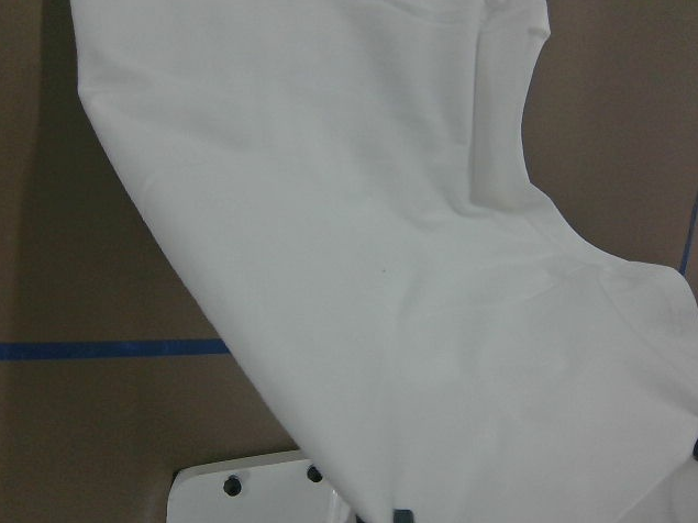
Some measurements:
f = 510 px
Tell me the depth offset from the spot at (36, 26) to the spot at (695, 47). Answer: 26.4 centimetres
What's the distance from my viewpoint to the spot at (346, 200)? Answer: 33.0 centimetres
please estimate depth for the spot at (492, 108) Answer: 37.6 centimetres
